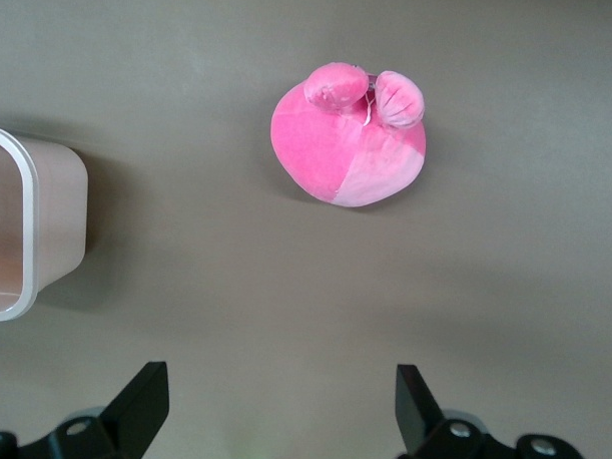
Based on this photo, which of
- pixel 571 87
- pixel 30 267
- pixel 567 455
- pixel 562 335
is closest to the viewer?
pixel 567 455

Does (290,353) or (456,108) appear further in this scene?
(290,353)

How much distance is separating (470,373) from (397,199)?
11.38 inches

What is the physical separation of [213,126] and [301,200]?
6.36 inches

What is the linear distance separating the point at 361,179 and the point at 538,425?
1.623 feet

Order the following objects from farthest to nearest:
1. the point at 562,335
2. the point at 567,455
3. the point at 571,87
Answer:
the point at 562,335, the point at 571,87, the point at 567,455

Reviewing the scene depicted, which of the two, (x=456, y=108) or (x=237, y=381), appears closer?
(x=456, y=108)

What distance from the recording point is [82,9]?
1.748ft

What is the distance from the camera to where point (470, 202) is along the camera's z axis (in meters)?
0.532

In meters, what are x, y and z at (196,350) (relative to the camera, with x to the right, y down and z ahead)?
(-0.174, 0.192, 0.616)

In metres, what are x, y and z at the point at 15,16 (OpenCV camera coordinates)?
(-0.402, -0.295, 0.543)

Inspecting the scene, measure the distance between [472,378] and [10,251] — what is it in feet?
2.372

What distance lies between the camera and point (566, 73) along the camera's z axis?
1.606ft

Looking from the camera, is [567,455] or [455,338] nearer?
[567,455]

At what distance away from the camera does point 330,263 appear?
1.862 feet

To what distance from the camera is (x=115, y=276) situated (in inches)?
23.82

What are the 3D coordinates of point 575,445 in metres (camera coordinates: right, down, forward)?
(0.416, 0.333, 0.583)

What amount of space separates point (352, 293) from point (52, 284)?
475mm

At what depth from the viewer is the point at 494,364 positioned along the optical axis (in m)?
0.572

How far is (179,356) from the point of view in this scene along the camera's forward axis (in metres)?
0.621

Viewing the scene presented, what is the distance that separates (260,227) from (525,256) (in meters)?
0.378

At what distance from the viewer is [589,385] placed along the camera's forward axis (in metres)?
0.564

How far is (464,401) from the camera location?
58.8 centimetres
